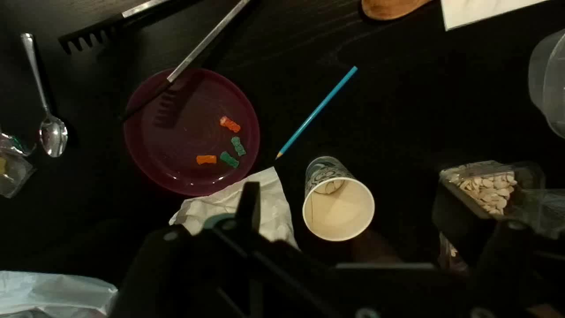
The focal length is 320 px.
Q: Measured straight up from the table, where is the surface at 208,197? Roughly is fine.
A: 2 cm
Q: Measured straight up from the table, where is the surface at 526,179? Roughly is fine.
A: 3 cm
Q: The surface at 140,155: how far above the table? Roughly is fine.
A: 2 cm
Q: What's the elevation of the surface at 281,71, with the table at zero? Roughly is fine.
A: 0 cm
